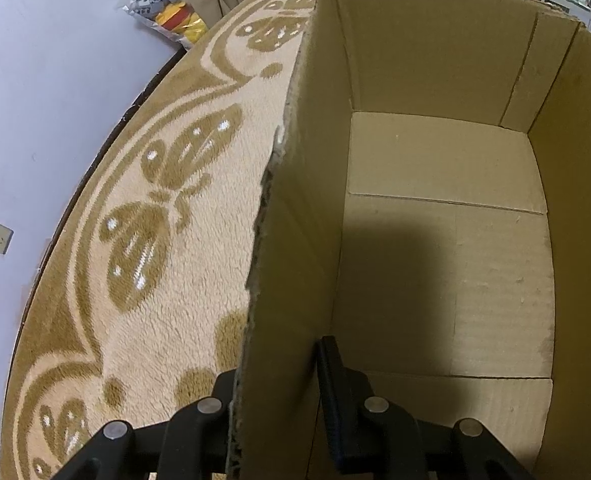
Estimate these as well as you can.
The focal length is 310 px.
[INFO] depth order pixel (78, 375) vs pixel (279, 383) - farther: Pixel (78, 375)
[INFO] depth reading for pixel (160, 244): 8.8 inches
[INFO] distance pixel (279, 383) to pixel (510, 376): 5.2 inches
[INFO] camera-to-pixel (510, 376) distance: 4.9 inches
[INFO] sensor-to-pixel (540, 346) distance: 4.9 inches
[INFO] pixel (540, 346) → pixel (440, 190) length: 4.3 inches
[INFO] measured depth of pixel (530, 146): 6.6 inches
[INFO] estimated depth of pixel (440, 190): 6.8 inches
